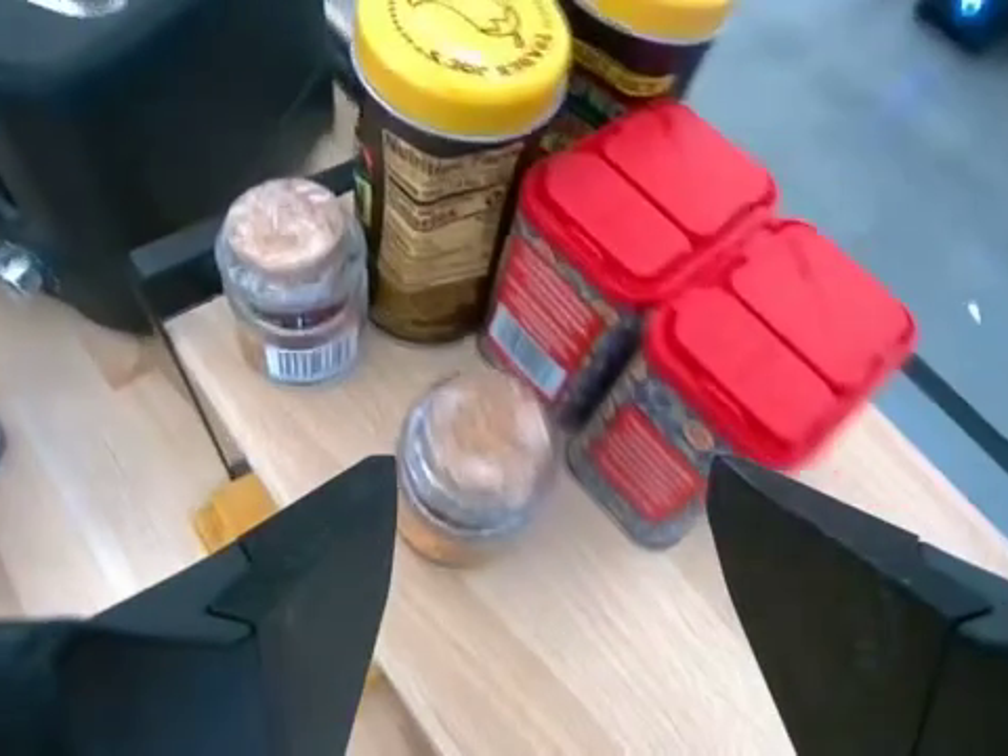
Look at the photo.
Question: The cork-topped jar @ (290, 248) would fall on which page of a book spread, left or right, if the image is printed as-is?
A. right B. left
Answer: B

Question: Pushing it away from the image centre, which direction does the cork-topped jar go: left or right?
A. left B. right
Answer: A

